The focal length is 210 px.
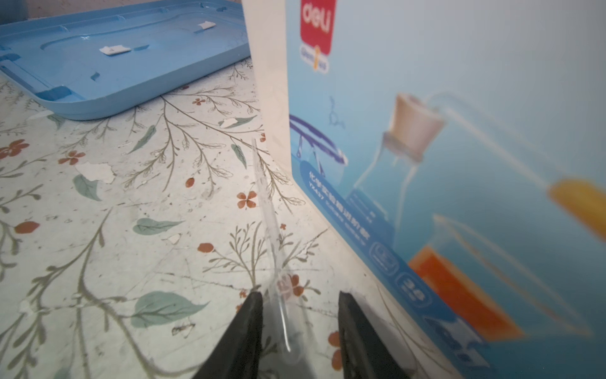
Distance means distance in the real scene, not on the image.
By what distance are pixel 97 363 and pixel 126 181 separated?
3.76 inches

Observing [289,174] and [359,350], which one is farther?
[289,174]

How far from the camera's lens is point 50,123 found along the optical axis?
173 mm

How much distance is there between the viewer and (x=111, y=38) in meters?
0.281

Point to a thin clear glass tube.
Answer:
(264,203)

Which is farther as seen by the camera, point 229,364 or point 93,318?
point 93,318

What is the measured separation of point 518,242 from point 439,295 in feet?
0.106

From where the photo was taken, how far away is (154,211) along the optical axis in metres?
0.128

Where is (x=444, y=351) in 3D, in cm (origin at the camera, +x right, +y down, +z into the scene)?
(5.3, 5.8, 7.8)

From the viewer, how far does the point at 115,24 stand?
315 mm

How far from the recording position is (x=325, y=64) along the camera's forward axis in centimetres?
6.5

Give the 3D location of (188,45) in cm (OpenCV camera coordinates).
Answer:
(-14.8, -17.2, 28.0)

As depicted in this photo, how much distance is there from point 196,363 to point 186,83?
230 mm

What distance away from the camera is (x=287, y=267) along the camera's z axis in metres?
0.112

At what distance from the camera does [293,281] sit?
108 mm

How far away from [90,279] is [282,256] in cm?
9.3

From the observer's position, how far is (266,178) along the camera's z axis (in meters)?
0.151
